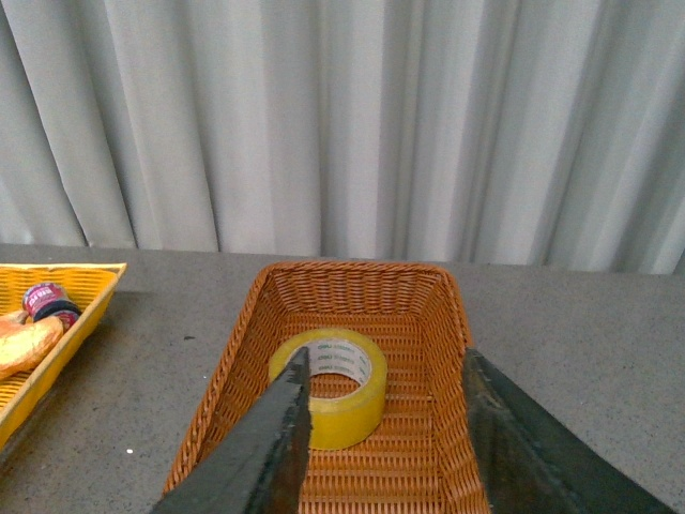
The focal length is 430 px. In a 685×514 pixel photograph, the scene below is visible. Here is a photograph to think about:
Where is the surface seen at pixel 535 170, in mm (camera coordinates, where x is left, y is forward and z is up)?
(-282, 621, 134)

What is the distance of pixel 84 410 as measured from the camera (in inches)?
17.03

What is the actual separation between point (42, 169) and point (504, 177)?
70.8 cm

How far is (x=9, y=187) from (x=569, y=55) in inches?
32.83

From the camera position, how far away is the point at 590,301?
604 mm

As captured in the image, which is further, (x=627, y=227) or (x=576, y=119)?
(x=627, y=227)

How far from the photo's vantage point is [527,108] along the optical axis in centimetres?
59.2

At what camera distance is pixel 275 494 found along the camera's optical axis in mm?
68

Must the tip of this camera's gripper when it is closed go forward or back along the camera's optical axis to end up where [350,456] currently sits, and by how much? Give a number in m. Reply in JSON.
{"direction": "forward", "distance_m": 0.278}

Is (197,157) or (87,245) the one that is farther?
(87,245)

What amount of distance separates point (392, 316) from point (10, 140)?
60.6 cm

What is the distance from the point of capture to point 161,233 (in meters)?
0.701

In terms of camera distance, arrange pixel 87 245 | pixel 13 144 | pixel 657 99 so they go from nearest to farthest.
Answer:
1. pixel 657 99
2. pixel 13 144
3. pixel 87 245

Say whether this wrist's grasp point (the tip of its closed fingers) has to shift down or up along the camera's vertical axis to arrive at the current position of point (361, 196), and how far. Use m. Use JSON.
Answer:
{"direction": "up", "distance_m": 0.123}

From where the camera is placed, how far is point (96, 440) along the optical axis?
403mm

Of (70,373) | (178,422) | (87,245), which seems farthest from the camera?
(87,245)

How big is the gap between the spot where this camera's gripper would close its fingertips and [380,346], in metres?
0.405

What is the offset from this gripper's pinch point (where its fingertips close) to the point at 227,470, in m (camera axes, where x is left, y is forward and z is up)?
(0.026, -0.035, -0.010)

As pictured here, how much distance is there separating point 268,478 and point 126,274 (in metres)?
0.671

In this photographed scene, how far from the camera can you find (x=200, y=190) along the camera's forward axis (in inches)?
25.78

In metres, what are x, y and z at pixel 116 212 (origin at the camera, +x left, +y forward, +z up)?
(0.368, 0.687, 0.080)

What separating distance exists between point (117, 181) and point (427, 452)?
0.600 metres

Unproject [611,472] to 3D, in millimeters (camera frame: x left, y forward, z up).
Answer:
(-39, 62, -31)

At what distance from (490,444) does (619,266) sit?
747 millimetres

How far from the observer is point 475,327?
1.812ft

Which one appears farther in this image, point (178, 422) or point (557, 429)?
point (178, 422)

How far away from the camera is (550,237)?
69.5cm
